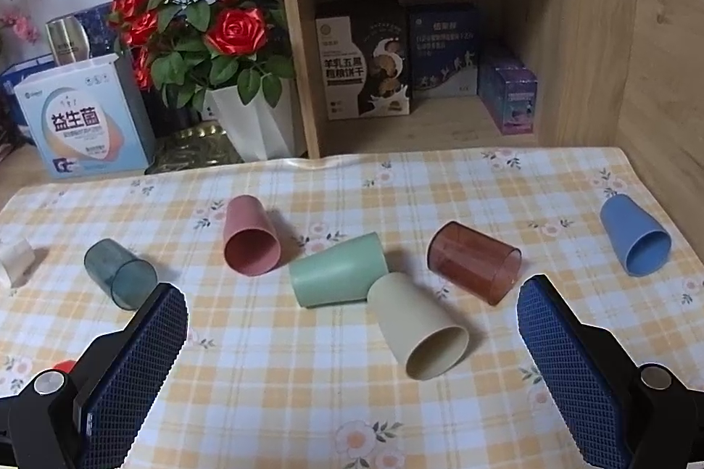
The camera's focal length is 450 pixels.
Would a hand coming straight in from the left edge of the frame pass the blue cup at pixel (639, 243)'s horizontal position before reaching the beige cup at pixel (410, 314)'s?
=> no
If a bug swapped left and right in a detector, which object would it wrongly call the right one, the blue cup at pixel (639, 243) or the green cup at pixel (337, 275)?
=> the green cup
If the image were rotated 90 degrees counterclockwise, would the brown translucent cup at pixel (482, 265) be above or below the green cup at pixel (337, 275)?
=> above
